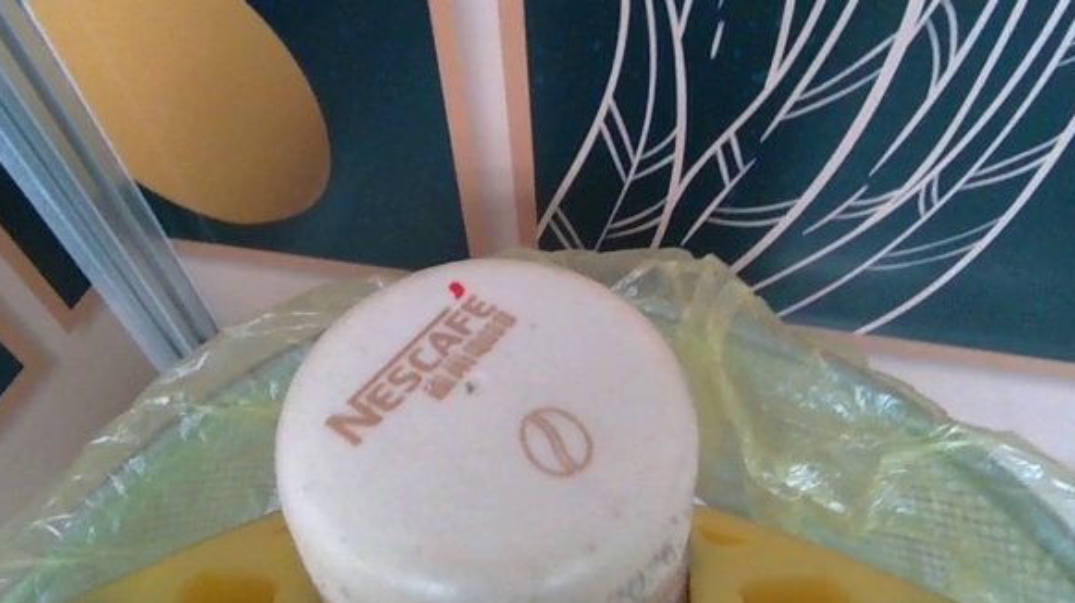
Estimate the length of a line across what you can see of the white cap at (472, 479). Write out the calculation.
Real span ≈ 3.5 cm
Opposite edges: (278, 479), (694, 479)
Span in pixels = 694 - 278 = 416 px
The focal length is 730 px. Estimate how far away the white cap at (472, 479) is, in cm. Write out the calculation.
Distance from the camera = focal length * real span / span in pixels = 730 * 3.5 / 416 = 6.1 cm
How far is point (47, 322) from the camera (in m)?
0.445
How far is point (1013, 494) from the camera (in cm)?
16.4
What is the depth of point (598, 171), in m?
0.356
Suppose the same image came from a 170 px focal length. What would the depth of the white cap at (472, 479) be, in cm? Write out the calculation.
Distance from the camera = focal length * real span / span in pixels = 170 * 3.5 / 416 = 1.4 cm
